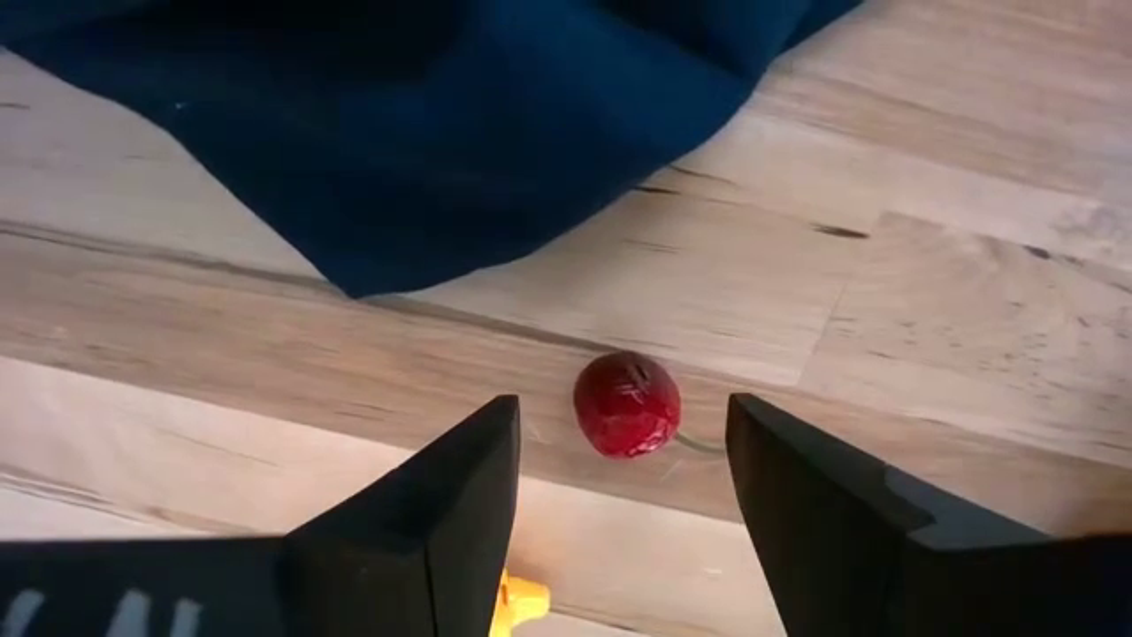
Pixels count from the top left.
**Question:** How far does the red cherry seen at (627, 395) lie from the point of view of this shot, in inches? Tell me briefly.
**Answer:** Close to 4.7 inches.

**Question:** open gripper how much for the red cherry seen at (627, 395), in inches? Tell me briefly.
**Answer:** Maybe 0.9 inches.

